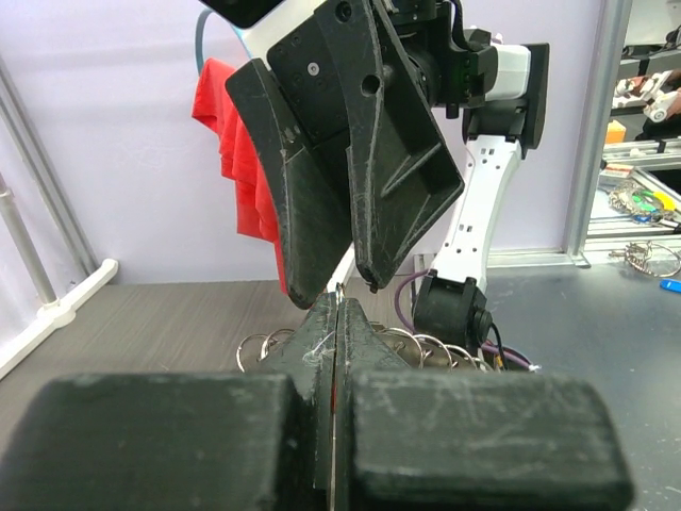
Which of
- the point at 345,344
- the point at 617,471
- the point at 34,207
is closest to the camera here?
the point at 617,471

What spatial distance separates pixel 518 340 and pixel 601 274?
0.783ft

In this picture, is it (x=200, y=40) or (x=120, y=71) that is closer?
(x=200, y=40)

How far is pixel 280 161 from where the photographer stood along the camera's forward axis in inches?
7.40

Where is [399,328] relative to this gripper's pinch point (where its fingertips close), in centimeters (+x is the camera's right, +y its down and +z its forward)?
(9.5, 9.5, 50.9)

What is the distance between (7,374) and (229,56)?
63.4 cm

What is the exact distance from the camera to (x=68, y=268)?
893 millimetres

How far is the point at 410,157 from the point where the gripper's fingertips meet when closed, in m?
0.08

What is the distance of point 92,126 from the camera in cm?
77.6

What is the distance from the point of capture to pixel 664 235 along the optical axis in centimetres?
78.9

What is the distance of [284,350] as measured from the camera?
0.308ft

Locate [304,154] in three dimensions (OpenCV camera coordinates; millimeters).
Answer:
(-17, -49, 199)

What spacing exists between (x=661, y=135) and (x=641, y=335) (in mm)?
934

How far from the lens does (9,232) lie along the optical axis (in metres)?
0.68

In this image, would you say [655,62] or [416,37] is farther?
[655,62]

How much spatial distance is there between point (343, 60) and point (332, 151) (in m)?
0.05

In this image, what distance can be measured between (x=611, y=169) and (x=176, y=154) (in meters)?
1.02

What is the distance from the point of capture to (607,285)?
682mm

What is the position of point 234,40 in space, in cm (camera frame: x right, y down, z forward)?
(-17.1, -34.9, 66.7)

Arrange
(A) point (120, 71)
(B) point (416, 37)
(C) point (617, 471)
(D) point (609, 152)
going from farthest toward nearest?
(D) point (609, 152), (A) point (120, 71), (B) point (416, 37), (C) point (617, 471)

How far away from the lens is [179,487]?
0.03 meters

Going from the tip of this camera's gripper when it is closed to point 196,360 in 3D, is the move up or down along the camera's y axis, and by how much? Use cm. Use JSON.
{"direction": "down", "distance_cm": 14.5}

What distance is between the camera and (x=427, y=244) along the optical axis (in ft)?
2.72

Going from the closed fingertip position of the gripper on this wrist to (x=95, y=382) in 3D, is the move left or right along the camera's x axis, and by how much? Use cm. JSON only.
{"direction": "left", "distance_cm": 1.8}

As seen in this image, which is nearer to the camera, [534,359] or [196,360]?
[534,359]

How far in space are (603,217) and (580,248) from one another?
17.2 centimetres

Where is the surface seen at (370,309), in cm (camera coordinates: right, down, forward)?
(5.1, 8.8, 71.3)
